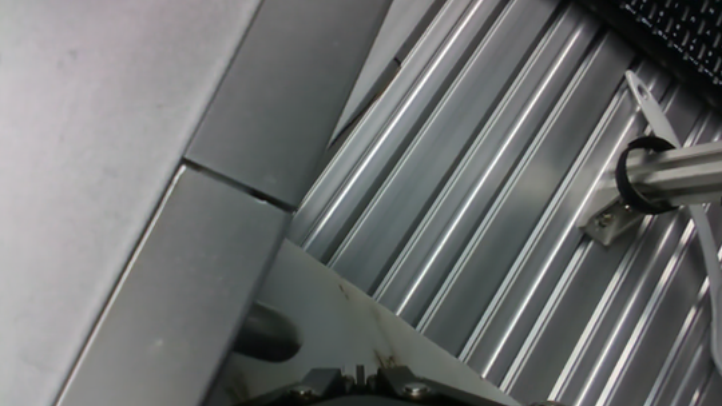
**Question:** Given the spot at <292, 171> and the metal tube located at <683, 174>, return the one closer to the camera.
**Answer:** The spot at <292, 171>

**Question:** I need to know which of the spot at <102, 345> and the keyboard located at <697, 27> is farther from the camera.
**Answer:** The keyboard located at <697, 27>

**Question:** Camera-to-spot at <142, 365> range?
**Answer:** Around 11.1 cm

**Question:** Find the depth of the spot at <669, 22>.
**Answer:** Around 49.7 cm

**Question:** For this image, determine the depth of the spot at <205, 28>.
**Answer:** Around 11.9 cm

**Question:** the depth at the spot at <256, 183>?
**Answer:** Around 12.0 cm

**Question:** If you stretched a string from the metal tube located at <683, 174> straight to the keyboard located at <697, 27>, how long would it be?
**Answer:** Around 17.2 cm

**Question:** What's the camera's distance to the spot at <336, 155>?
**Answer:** Around 41.4 cm

